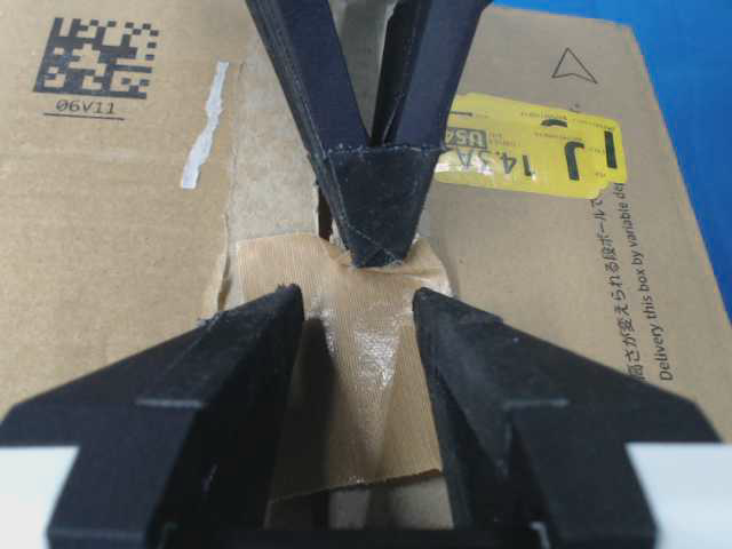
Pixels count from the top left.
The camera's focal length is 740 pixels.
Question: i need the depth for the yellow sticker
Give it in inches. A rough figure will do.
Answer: 8 inches

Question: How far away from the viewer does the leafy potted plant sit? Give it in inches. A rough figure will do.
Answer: not visible

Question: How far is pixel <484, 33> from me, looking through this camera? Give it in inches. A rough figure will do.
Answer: 9 inches

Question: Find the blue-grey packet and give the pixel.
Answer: no blue-grey packet visible

